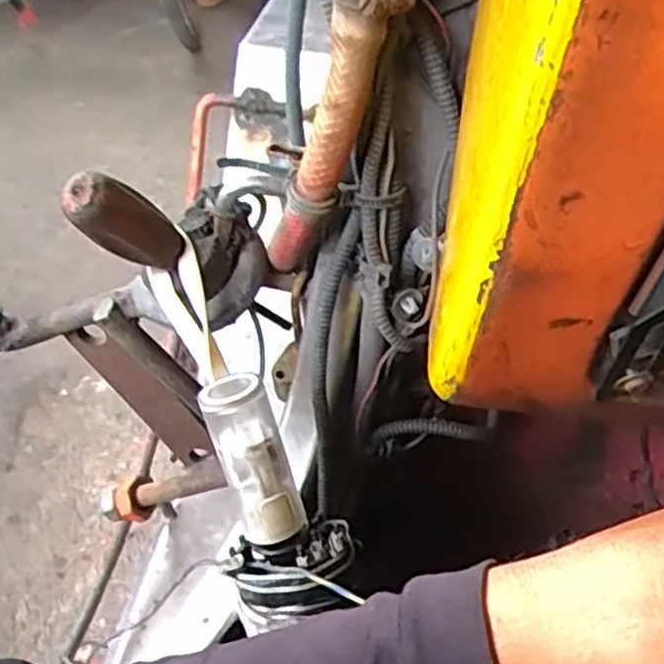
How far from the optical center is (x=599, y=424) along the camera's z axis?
16.29 inches

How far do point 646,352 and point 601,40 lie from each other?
0.359ft

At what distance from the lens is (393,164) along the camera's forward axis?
1.079ft

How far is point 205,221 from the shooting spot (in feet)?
1.26

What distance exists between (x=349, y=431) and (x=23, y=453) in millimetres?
1228

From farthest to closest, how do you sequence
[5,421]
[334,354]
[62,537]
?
[5,421] → [62,537] → [334,354]

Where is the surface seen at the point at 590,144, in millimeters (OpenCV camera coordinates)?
(61, -44, 175)

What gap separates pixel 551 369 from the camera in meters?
0.25

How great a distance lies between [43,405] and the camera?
1634mm

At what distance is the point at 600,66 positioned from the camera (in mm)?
160

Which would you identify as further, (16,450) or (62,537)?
(16,450)

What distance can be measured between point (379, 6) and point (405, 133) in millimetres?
78

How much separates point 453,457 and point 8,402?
57.43 inches

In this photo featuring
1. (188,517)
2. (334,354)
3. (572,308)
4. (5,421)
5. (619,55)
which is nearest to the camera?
(619,55)

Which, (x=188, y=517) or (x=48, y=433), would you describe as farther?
(x=48, y=433)

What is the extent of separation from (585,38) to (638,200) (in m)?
0.05

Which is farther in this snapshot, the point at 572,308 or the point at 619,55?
the point at 572,308

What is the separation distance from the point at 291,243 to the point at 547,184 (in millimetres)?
191

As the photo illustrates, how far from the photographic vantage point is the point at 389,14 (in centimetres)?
26.9

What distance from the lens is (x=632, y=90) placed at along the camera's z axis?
164mm

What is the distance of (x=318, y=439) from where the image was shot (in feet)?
1.38

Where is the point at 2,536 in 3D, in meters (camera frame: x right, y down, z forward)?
(-0.585, 0.362, 1.337)

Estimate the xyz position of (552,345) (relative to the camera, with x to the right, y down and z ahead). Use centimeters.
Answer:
(7.0, 0.4, 23.7)
